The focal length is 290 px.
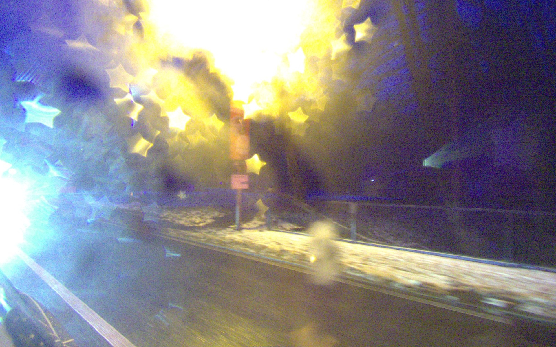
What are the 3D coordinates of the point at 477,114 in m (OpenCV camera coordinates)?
(13.23, -3.66, 18.73)

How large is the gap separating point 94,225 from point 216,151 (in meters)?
66.4

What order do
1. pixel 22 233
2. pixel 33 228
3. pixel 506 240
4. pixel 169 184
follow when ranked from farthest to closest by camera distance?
pixel 169 184 > pixel 506 240 > pixel 33 228 > pixel 22 233

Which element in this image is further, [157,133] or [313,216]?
[157,133]

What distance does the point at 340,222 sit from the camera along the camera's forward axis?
1145cm

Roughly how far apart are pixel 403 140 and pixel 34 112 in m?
48.1

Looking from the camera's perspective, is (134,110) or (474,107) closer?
(474,107)

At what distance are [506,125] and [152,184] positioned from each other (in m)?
43.6

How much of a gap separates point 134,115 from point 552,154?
77817 millimetres

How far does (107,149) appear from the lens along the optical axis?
7398 centimetres

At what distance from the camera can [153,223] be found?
10558 millimetres

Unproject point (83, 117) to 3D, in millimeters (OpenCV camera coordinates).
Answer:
(-25871, -7295, 39348)

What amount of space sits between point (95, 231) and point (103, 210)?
23.5 feet

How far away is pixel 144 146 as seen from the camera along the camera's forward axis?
68859 millimetres

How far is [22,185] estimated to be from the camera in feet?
125

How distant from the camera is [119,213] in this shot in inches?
530

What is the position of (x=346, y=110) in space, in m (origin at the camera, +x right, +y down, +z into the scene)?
(4.89, -4.07, 19.52)

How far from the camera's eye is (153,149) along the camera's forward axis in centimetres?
7579

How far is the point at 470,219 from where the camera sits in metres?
5.12

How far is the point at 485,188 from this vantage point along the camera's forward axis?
32058mm

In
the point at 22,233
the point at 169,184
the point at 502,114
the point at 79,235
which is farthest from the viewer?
the point at 169,184

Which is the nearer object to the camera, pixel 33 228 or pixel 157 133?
pixel 33 228

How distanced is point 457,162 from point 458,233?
321cm
